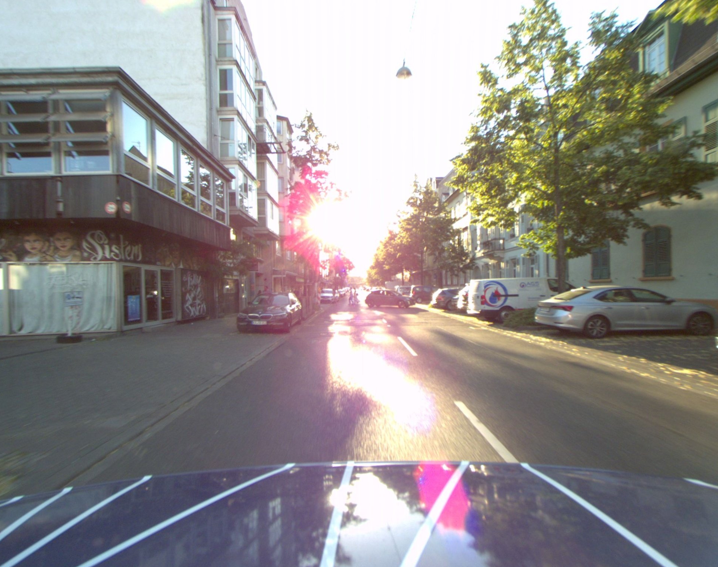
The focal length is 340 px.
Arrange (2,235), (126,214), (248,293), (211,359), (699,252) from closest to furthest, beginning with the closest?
1. (211,359)
2. (126,214)
3. (2,235)
4. (699,252)
5. (248,293)

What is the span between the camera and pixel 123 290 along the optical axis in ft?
36.8

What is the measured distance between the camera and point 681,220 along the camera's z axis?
13.2 m

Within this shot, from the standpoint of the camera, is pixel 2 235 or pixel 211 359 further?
pixel 2 235

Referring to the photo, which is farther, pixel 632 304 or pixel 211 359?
pixel 632 304

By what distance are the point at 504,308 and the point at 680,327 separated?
544 cm

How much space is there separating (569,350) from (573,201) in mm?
6236

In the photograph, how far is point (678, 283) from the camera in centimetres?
1332

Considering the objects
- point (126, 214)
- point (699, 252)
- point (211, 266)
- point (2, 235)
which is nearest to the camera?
point (126, 214)

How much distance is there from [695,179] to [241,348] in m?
13.4

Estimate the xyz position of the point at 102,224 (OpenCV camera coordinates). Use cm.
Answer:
(-772, -174, 1003)

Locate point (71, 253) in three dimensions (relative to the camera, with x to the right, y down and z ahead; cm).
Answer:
(-875, -91, 1011)

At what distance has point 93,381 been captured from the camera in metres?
6.10

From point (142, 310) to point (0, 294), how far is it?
3616mm

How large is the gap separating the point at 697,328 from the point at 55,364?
52.6 ft

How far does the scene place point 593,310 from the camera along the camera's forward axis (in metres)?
9.55

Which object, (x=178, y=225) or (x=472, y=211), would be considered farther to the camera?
(x=472, y=211)

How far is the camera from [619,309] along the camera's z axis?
373 inches

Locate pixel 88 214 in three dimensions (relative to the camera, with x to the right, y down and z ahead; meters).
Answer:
(-7.16, -1.81, 8.81)

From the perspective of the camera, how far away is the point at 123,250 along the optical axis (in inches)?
426

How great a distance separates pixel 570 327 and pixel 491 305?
456 centimetres

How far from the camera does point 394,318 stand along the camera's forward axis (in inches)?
702

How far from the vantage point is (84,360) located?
301 inches
